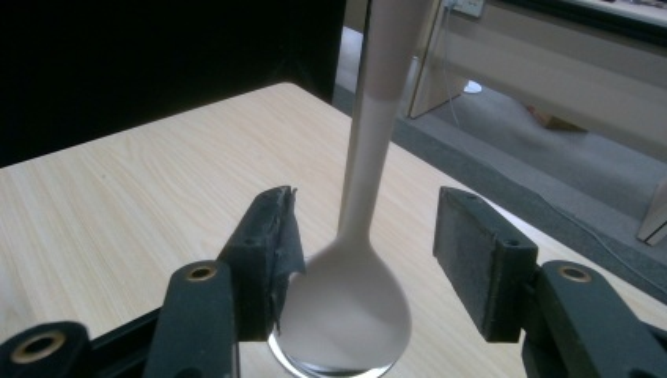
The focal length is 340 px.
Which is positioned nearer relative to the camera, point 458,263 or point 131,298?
point 458,263

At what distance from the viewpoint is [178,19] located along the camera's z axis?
2.674ft

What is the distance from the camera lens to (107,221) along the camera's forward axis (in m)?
0.40

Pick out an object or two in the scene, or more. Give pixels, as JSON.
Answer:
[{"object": "spoon", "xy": [351, 296]}]

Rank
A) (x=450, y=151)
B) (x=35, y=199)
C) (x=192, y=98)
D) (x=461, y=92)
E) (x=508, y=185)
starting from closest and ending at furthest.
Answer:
(x=35, y=199) < (x=192, y=98) < (x=508, y=185) < (x=450, y=151) < (x=461, y=92)

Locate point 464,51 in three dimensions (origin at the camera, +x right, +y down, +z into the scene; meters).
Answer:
(0.549, -0.574, 1.406)

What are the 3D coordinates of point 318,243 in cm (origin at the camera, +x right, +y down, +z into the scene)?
(-1.6, 6.3, 40.6)

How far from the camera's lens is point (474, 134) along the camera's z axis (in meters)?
1.68

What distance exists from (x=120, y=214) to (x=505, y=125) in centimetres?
182.9

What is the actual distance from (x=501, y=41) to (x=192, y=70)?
3.667 feet

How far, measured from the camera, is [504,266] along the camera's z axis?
0.232ft

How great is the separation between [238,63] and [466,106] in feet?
4.40

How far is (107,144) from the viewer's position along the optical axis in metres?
0.51

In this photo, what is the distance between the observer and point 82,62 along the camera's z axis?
68.9 centimetres

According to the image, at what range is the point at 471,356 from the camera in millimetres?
327

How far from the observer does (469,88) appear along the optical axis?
6.642ft

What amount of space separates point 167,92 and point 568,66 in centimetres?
130.8

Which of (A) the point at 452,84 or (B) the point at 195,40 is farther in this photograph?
(A) the point at 452,84
